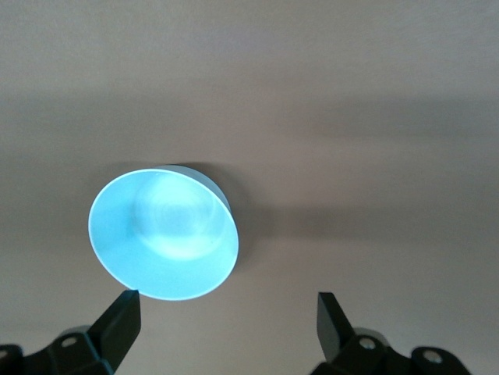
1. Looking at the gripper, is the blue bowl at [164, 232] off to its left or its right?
I'm going with left.
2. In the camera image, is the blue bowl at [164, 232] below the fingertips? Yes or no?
No.
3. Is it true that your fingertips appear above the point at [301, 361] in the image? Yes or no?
Yes.
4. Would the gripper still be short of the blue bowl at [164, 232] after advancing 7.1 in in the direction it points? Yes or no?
no
